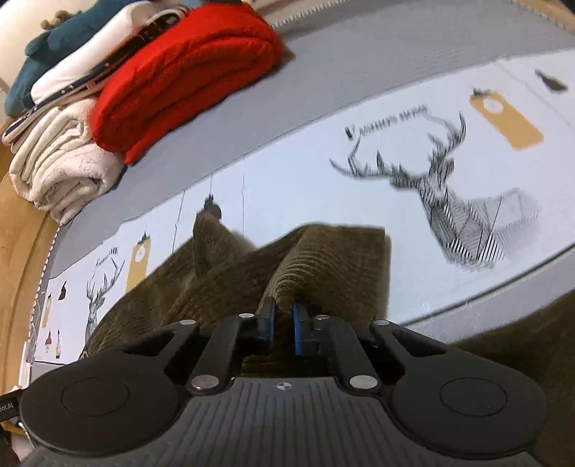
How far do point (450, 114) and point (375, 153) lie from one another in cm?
12.5

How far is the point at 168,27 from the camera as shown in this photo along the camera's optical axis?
0.507m

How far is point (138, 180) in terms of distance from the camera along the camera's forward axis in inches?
25.19

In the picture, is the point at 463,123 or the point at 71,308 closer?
the point at 463,123

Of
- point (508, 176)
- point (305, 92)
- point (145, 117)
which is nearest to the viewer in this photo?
point (508, 176)

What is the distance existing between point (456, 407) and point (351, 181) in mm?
280

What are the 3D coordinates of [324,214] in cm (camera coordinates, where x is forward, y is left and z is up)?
(29.4, -4.3, 3.0)

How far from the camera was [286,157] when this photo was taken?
376 mm

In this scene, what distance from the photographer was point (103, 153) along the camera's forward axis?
66.7 cm

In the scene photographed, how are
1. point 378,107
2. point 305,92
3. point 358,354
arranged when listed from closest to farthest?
1. point 358,354
2. point 378,107
3. point 305,92

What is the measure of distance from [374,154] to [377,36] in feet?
1.390

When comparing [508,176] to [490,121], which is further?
[490,121]

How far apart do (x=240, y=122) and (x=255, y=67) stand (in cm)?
19.1

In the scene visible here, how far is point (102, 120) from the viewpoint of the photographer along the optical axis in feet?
1.841

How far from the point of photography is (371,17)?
1.836ft

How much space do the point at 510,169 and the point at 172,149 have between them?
685 millimetres

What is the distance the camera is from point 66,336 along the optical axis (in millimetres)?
467

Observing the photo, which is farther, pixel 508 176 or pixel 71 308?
pixel 71 308

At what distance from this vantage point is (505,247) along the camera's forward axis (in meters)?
0.178

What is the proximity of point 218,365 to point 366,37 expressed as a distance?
2.314 feet

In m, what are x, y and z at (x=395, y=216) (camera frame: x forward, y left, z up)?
(0.250, -0.109, 0.024)

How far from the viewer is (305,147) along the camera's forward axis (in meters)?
0.367

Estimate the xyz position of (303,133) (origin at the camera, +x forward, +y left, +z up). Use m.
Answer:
(0.387, -0.029, 0.165)
